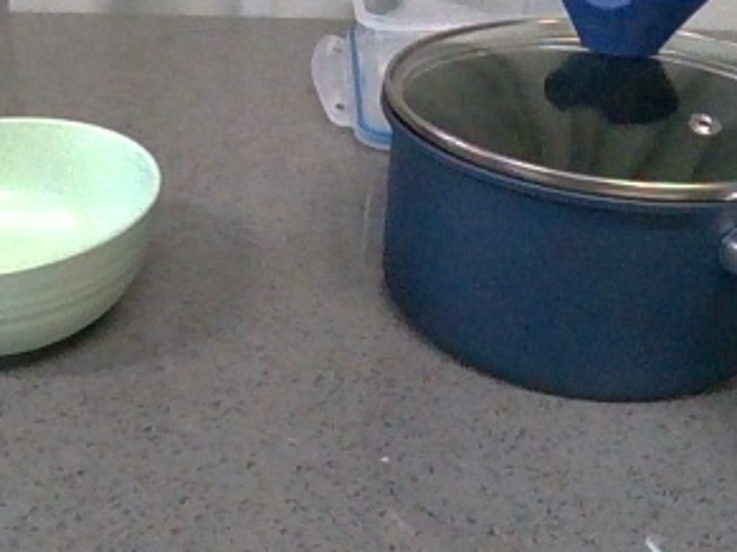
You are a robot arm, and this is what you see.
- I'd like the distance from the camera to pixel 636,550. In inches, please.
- Depth: 12.3 in.
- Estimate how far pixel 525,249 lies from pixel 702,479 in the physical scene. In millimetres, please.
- Close to 95 mm.
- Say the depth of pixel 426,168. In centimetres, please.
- Roughly 36.5 cm.
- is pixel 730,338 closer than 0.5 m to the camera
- Yes
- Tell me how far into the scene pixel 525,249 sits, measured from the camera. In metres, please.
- That's 0.347 m.
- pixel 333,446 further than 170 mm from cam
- Yes
